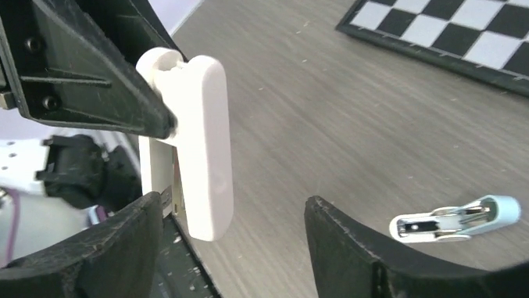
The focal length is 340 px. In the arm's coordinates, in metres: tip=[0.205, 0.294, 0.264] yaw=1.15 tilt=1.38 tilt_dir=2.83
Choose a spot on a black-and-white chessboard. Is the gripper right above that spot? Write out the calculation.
Black-and-white chessboard: pixel (481, 20)
Spot straight below the gripper: (356, 275)
Gap right in the image ~ 0.174 m
Gap up in the image ~ 0.238 m
Image right, in the arm's axes = (cos(yaw), sin(yaw)) = (cos(1.15), sin(1.15)) = (0.408, 0.913)
Image up, in the arm's axes = (-sin(yaw), cos(yaw)) = (-0.913, 0.408)
Move = gap right * image right + gap up * image up = 0.174 * (0.408, 0.913) + 0.238 * (-0.913, 0.408) = (-0.146, 0.256) m
Target = tip + move = (0.205, 0.294) + (-0.146, 0.256) = (0.059, 0.550) m
Distance to move = sqrt((-0.146)**2 + 0.256**2) = 0.295 m
Lined up (within 0.02 m)? 0.295 >= 0.02, so no
